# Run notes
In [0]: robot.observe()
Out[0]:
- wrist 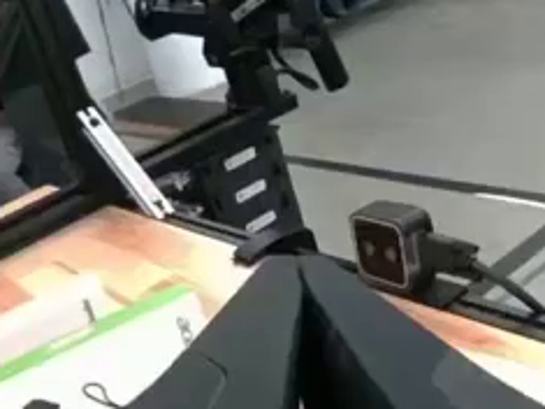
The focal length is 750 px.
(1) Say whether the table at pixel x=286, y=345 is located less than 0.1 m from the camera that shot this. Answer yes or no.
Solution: yes
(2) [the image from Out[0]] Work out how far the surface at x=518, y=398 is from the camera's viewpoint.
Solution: 0.067 m
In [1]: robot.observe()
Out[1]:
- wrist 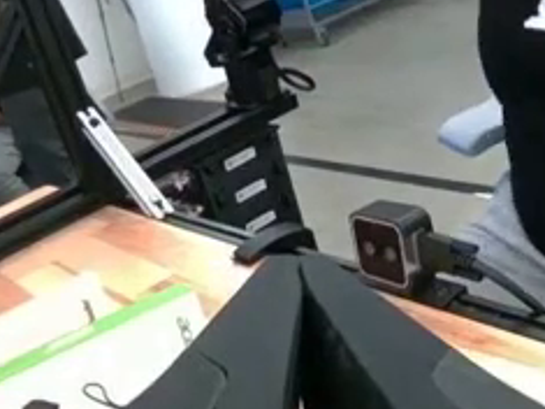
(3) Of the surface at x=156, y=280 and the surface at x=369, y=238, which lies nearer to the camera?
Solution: the surface at x=369, y=238
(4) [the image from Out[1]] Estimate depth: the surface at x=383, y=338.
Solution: 0.080 m
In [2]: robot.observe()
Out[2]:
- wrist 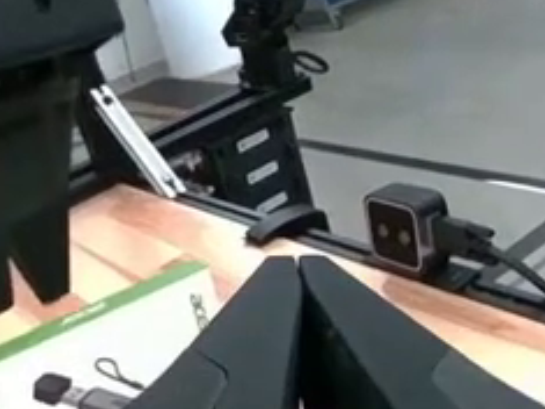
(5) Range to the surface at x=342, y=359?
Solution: 0.080 m
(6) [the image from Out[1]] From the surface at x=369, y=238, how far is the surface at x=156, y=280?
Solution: 0.207 m
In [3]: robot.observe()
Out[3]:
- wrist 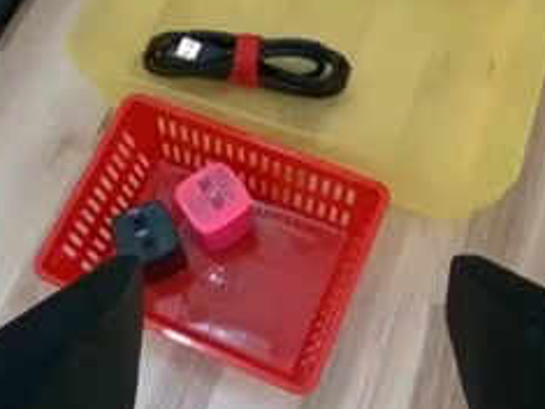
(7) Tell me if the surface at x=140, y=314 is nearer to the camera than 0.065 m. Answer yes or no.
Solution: no
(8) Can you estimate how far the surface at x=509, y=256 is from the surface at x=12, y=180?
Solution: 0.296 m
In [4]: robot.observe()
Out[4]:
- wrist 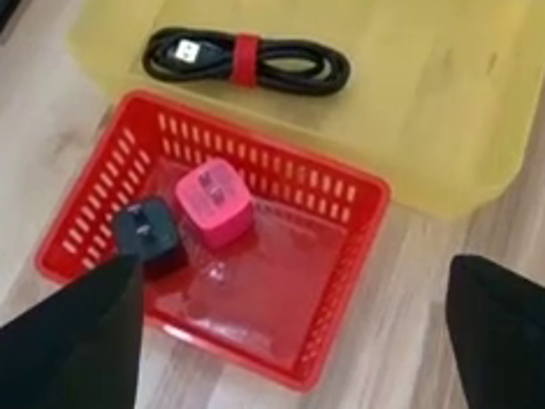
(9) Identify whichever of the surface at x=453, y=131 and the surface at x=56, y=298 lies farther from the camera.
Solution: the surface at x=453, y=131
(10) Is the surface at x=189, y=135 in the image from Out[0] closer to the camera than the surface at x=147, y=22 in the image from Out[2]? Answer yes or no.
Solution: yes
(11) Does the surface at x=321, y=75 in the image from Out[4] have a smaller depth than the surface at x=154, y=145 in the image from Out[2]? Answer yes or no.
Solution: yes
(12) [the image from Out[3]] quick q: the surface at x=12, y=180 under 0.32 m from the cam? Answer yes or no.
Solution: no
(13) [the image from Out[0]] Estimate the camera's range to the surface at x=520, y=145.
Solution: 2.505 m
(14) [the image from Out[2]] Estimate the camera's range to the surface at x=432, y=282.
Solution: 0.470 m
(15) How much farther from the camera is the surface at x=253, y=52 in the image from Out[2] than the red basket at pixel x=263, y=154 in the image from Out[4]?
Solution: 0.501 m
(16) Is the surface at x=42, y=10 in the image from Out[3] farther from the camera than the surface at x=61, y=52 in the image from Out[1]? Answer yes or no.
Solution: no
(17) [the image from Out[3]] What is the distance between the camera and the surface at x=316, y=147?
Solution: 0.403 m
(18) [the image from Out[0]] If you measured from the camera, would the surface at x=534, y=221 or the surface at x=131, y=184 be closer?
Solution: the surface at x=131, y=184
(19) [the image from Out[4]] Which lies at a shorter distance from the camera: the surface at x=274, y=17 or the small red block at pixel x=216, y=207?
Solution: the small red block at pixel x=216, y=207
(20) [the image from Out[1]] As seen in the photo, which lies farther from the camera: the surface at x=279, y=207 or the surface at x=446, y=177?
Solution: the surface at x=446, y=177
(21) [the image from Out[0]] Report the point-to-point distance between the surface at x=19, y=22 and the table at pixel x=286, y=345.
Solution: 0.742 m
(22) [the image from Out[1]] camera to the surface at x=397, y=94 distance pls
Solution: 3.329 m
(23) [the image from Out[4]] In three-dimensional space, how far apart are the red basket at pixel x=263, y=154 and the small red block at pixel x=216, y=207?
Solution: 0.038 m
